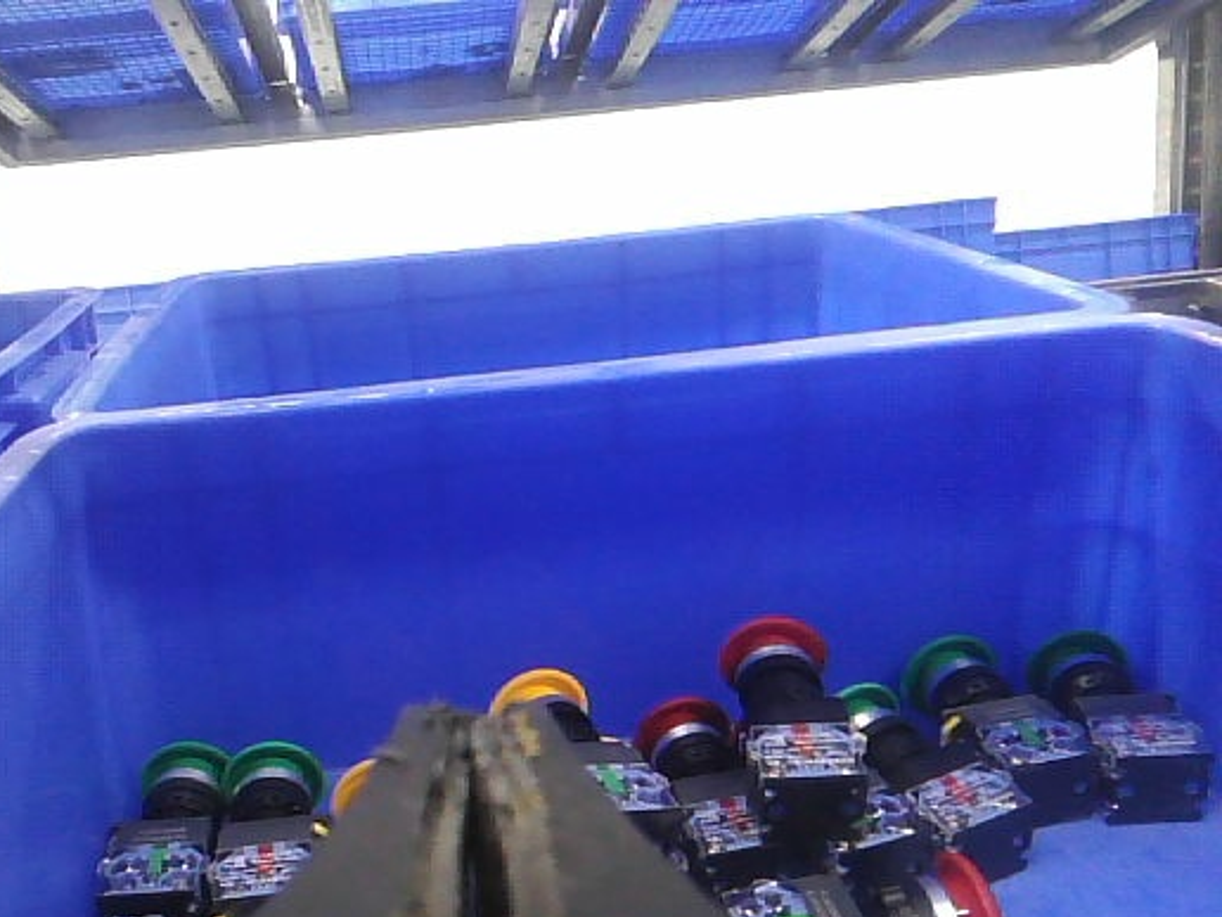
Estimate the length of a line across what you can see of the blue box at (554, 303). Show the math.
Physical size: about 41.8 cm
Endpoints: (106, 348), (997, 260)
Size in the image = sqrt((997 - 106)^2 + (348 - 260)^2) = 895 px
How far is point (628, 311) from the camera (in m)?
0.726
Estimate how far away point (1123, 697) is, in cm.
43.1
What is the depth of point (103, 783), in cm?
40.8
